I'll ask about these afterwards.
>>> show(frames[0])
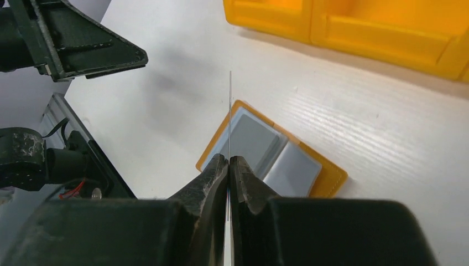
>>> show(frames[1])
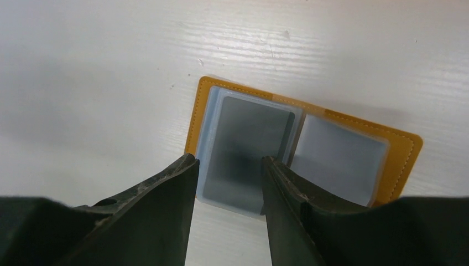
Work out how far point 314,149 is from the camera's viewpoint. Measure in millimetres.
175 mm
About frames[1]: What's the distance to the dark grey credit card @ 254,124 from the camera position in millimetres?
178 mm
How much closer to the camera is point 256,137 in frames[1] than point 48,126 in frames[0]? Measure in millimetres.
421 mm
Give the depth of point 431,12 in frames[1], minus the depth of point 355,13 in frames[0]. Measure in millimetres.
-87 mm
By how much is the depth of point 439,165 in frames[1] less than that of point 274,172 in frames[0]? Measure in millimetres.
88 mm
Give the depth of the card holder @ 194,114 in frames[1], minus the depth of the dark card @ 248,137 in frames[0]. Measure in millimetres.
-70 mm
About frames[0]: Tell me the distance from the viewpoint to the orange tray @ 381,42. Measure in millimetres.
192 mm
